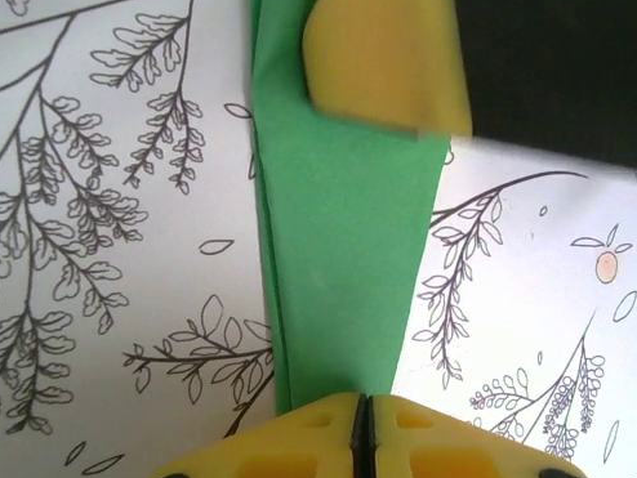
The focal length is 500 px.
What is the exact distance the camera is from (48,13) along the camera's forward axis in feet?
0.258

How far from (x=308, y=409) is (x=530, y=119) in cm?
5.6

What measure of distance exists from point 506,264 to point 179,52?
7.9 centimetres

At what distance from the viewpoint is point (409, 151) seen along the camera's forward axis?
10.2cm

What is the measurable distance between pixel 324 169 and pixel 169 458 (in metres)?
0.056

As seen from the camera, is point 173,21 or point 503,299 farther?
point 503,299

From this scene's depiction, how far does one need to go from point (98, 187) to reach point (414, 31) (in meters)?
0.053

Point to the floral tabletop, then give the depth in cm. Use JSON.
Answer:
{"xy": [90, 183], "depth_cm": 8.0}

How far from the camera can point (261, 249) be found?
0.090 m

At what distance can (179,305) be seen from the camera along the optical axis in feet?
0.276

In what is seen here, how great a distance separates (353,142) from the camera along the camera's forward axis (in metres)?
0.097

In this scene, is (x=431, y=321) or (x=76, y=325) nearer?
(x=76, y=325)

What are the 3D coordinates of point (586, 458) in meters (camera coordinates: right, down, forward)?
(0.065, 0.054, 0.118)

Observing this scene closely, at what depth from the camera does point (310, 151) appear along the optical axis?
0.093 metres

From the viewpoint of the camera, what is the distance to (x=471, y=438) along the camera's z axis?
70mm

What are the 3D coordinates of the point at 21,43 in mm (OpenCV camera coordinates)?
(-44, -29, 77)

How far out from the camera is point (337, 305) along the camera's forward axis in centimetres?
9.4

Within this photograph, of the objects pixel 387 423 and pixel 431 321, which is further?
pixel 431 321
